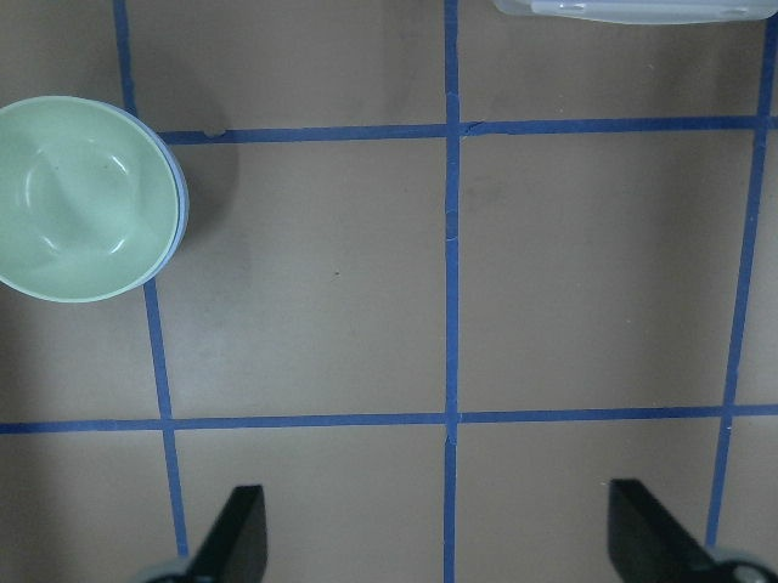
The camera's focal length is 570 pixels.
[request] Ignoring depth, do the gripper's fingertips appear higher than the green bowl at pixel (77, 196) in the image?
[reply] No
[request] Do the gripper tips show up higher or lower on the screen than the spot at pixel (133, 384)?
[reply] Lower
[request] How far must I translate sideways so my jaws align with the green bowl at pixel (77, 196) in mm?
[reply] Left: 249 mm
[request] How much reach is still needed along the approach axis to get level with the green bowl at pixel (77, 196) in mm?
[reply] 277 mm
